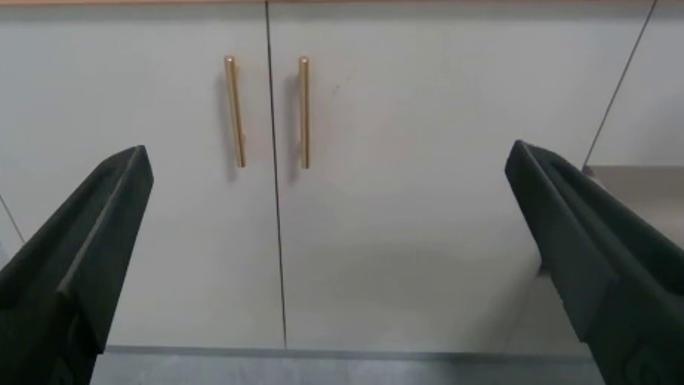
The front-to-back separation from the spot at pixel column 276, row 89 back to the cabinet doors located at column 268, row 205 is 11.1cm.
The front-to-back separation from the spot at pixel column 616, row 3 back to the spot at pixel column 197, row 153 is 8.6cm.
The front-to-back separation from the spot at pixel column 492, row 17 back to the spot at pixel column 265, row 188 is 13.1cm.
In the real scene, the cabinet doors located at column 268, row 205 and the spot at pixel column 197, row 153 are separated by 11.4cm, point to point.
The spot at pixel column 122, row 88 lies at roughly 48.7cm from the camera.
The z-distance from the camera to the spot at pixel column 664, row 119 is 55.8cm.
